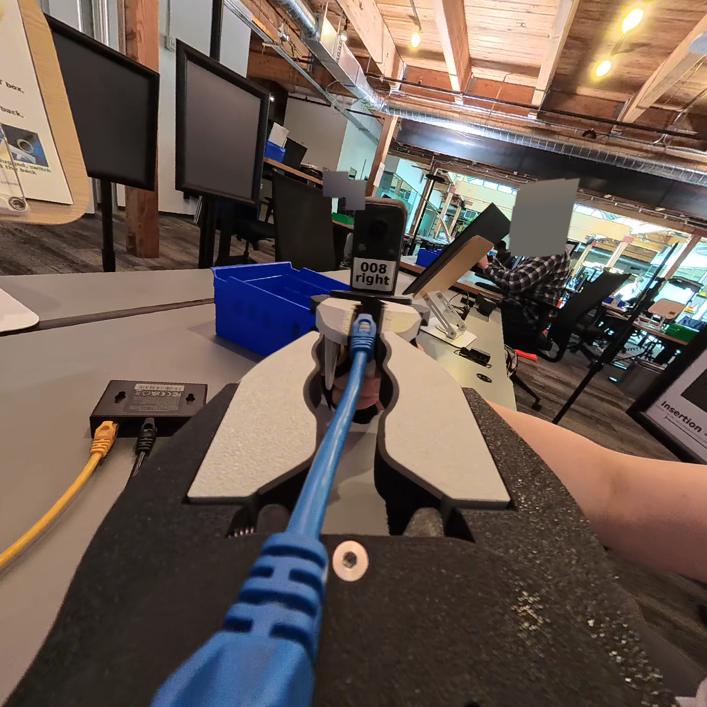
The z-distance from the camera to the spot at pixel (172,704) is 0.036 m.
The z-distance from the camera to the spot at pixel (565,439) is 0.309 m.
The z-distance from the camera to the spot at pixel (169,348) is 0.392 m.
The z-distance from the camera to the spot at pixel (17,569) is 0.166 m.
